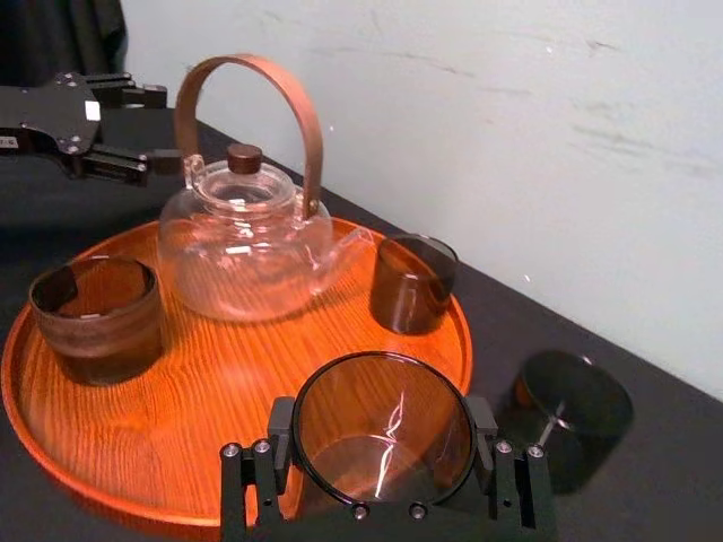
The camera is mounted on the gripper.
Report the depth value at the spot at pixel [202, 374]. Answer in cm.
30.4 cm
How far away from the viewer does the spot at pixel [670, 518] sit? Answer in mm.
263 mm
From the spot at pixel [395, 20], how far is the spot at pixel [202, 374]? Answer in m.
0.388 m
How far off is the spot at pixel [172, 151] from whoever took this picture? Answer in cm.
32.9 cm
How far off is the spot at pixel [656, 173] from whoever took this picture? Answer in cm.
33.6 cm
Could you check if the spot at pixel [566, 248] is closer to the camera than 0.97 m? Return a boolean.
true
